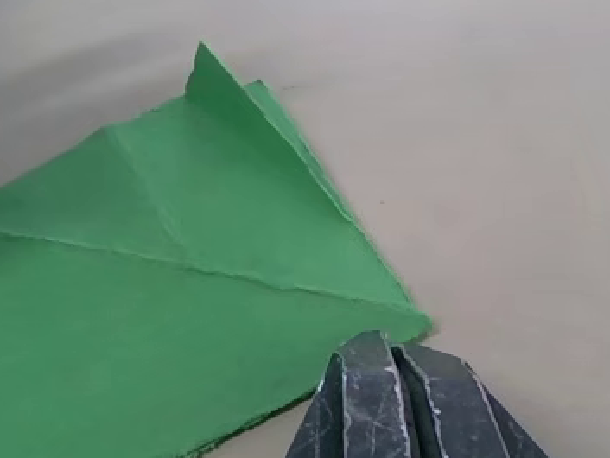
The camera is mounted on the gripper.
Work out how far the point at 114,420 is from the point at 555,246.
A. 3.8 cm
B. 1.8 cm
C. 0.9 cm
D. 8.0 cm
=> D.
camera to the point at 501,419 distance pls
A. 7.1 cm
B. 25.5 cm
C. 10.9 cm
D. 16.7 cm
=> A.
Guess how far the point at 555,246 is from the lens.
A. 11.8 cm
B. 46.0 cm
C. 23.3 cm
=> A.
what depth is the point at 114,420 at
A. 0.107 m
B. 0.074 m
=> A.
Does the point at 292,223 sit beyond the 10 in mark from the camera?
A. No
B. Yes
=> A.
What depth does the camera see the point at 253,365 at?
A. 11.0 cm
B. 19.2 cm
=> A.
